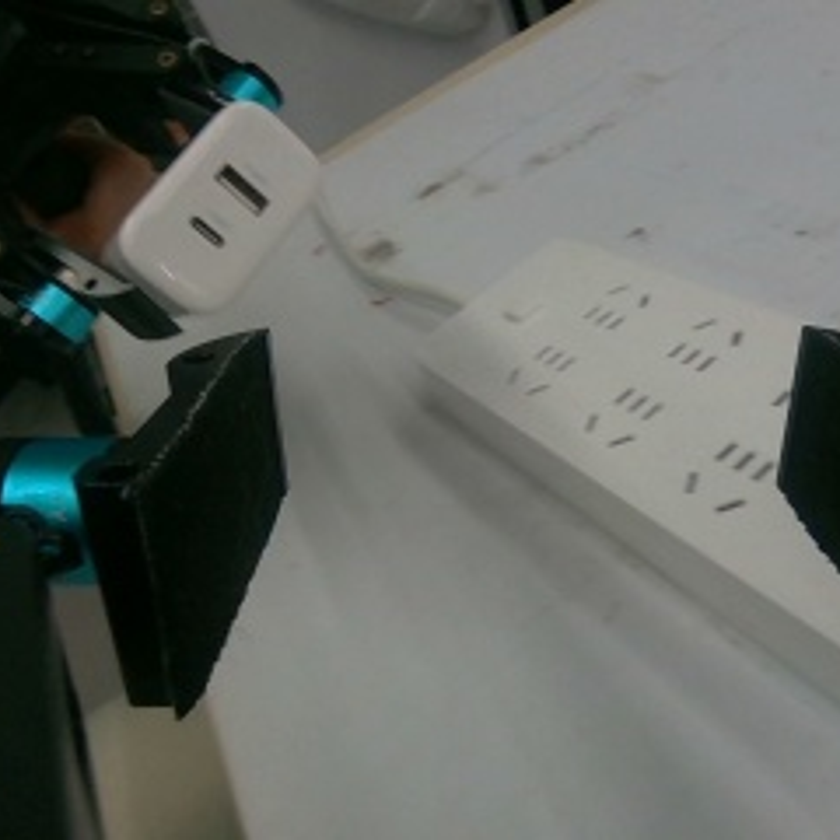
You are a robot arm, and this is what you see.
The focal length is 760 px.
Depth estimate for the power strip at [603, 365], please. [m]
0.262 m
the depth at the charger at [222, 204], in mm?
174 mm
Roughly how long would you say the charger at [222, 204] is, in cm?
5.0 cm
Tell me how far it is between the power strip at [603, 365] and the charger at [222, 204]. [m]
0.139 m
